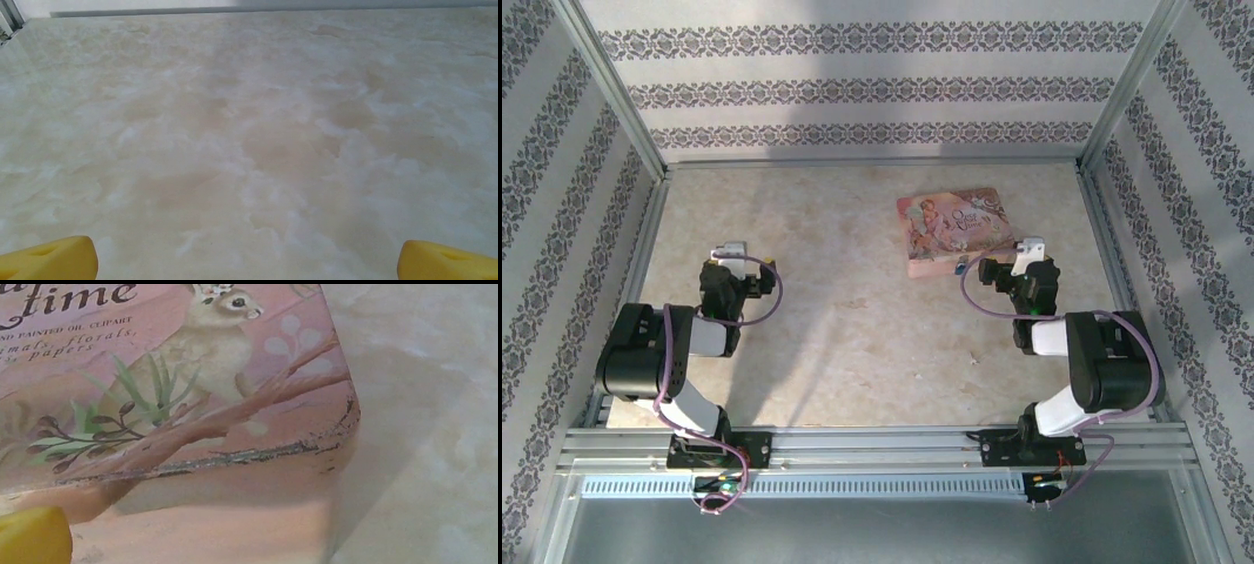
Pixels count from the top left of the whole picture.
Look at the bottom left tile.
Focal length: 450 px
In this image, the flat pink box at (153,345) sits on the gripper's left.
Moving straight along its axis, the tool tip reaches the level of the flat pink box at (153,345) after 5.2 centimetres.
